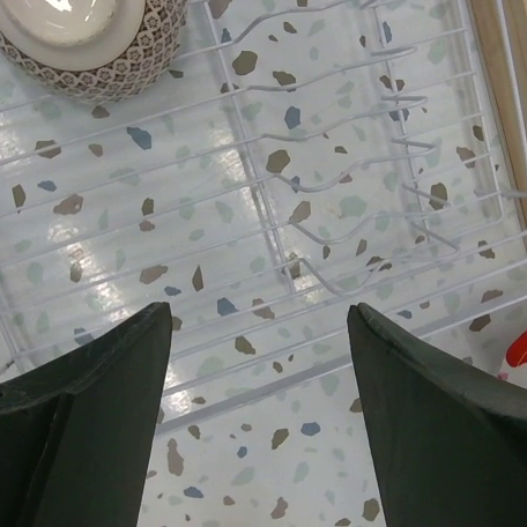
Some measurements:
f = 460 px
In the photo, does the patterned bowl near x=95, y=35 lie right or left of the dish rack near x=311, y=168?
left
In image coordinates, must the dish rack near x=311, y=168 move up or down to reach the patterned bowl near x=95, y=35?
up
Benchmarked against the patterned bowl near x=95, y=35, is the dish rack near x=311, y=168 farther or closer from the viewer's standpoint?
farther
